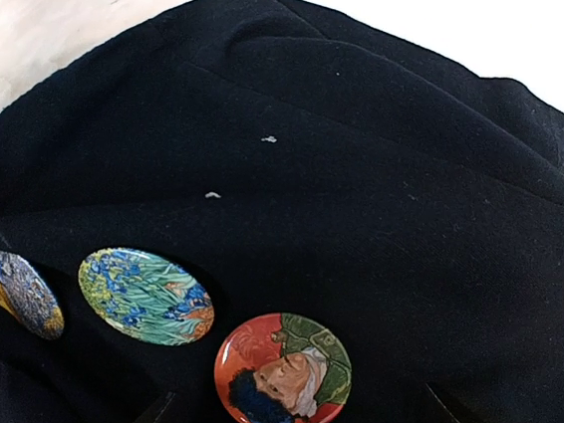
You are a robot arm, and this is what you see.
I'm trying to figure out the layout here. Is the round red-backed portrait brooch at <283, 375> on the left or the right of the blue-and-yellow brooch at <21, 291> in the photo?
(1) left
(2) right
2
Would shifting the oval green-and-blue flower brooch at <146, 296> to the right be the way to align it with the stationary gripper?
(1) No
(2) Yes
2
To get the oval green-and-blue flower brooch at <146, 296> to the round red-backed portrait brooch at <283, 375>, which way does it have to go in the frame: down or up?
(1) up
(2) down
2
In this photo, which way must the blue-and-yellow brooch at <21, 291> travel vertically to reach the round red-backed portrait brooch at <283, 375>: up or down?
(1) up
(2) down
2
